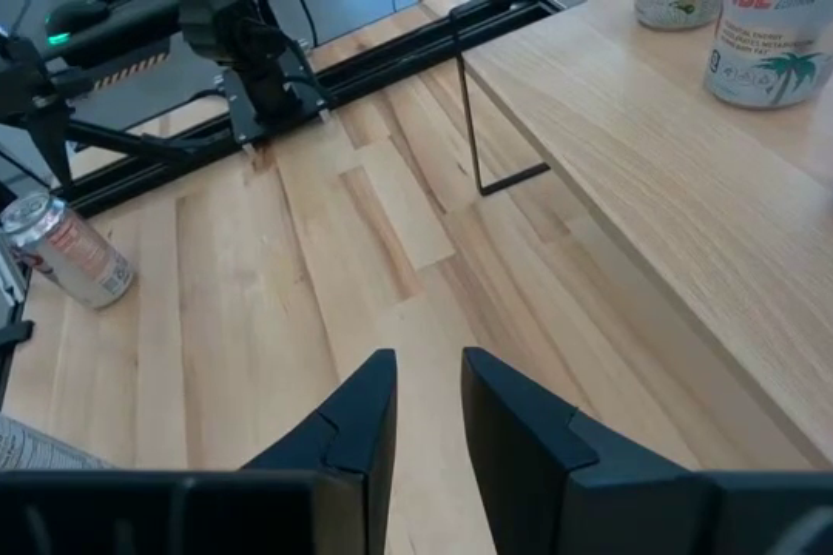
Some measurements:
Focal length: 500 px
A lid slides in horizontally and hides the white can at (782, 37) only after hiding the silver soda can at (62, 247). From which side of the image does it enter: right or left?
left
To touch the silver soda can at (62, 247), would the camera have to travel farther than the white can at (782, 37) is from it?
yes
If the silver soda can at (62, 247) were pushed a little toward the left edge of the frame, would it get farther from the centre?
yes
Moving the white can at (782, 37) which way, left or right, would make it less off-centre in the picture?
left
